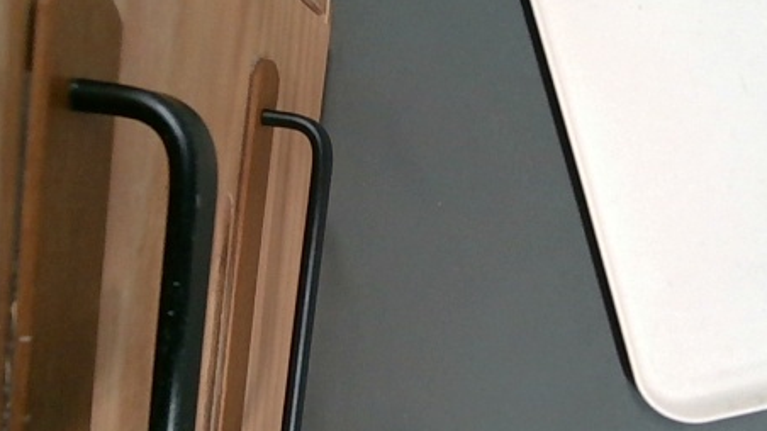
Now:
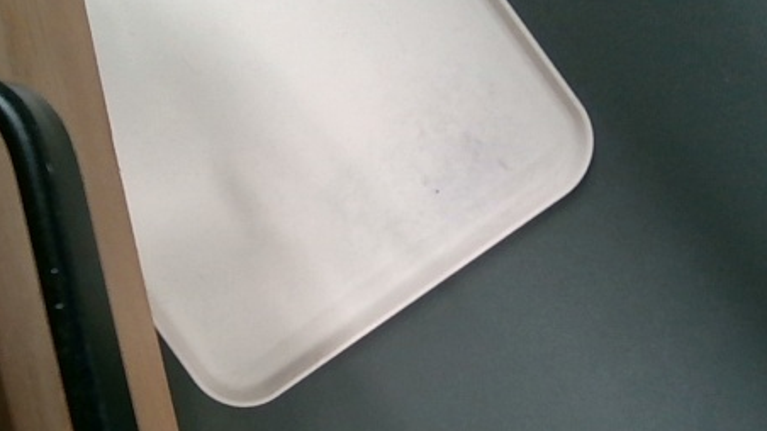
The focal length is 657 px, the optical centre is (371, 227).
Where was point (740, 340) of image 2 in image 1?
out of view
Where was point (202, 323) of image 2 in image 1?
[653, 328]
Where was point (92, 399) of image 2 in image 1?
on the gripper
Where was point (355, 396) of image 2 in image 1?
out of view
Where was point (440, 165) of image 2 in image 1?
out of view
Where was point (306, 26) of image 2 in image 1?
out of view
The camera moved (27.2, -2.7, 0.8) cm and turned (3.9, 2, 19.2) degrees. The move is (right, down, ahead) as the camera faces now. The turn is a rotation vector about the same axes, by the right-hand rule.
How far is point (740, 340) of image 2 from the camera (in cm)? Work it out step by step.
In image 1: out of view, so can't triangulate
Estimated depth ≈ 36.5 cm
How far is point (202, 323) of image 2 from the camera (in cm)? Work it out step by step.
In image 1: (653, 328)
Lens distortion: small
Corrected for the turn = (653, 328) rotated by (-3.9, -2, -19.2) degrees = (653, 277)
Disparity in x = 653 − 202 = 451 px
Pixels from centre = 653 − 371 = 282 px
Depth = (focal length × move right − pixels from centre × move ahead) ÷ disparity = (657 × 27.2 − 282 × 0.8) ÷ 451 = (17870.4 − 225.6) ÷ 451 = 17644.8 ÷ 451 = 39.1 cm
